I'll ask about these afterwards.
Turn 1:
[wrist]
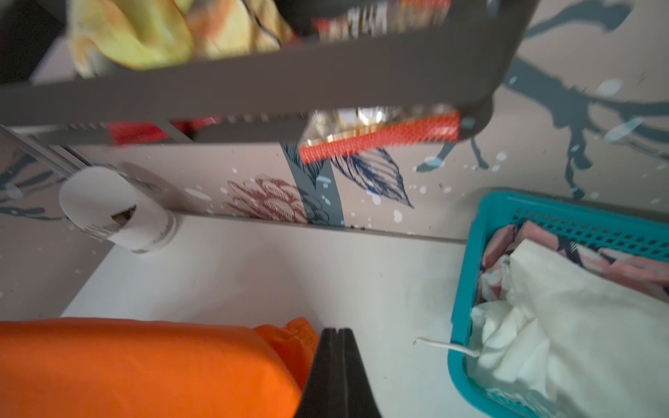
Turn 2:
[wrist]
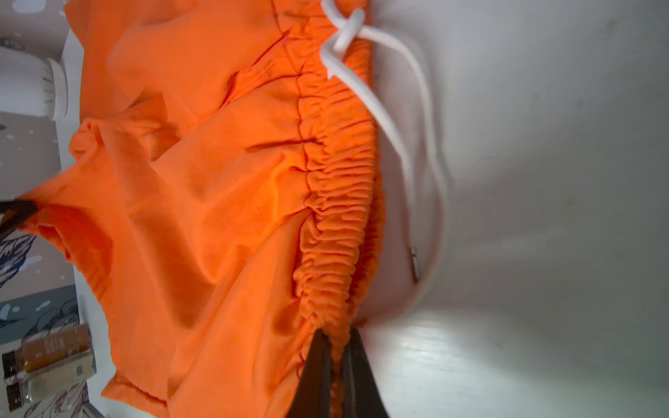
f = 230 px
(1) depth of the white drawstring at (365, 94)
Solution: Estimated at 10.2 cm.
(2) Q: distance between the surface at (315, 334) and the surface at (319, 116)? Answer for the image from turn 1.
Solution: Around 33.0 cm.
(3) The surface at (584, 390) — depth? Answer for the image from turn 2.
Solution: The camera is 8.4 cm from the surface at (584, 390).
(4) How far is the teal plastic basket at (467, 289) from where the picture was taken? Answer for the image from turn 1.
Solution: It's 29.7 cm away.
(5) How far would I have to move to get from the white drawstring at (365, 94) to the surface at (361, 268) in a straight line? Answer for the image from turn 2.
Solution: Best guess: 7.2 cm.
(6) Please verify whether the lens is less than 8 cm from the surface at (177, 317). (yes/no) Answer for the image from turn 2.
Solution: No.
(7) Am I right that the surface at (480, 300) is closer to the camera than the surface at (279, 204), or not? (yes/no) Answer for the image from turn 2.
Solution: Yes.
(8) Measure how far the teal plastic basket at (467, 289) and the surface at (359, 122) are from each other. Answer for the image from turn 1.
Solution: The distance is about 27.4 cm.
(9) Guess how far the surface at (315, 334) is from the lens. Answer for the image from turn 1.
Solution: Close to 36.2 cm.
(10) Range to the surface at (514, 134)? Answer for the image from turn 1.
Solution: Around 29.1 cm.
